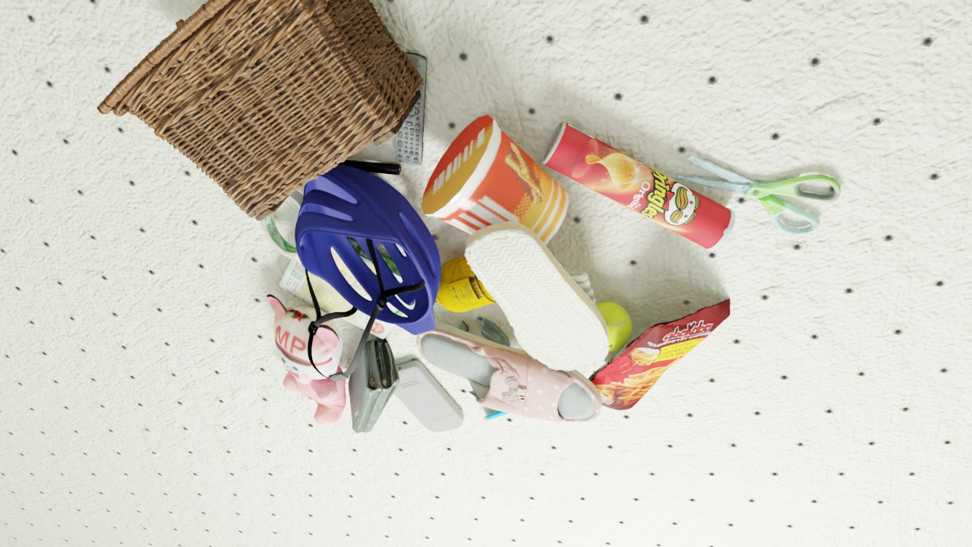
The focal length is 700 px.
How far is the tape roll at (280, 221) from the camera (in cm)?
89.4
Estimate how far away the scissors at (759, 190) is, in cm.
75.1
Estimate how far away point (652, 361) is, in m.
0.86
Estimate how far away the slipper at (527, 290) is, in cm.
79.7
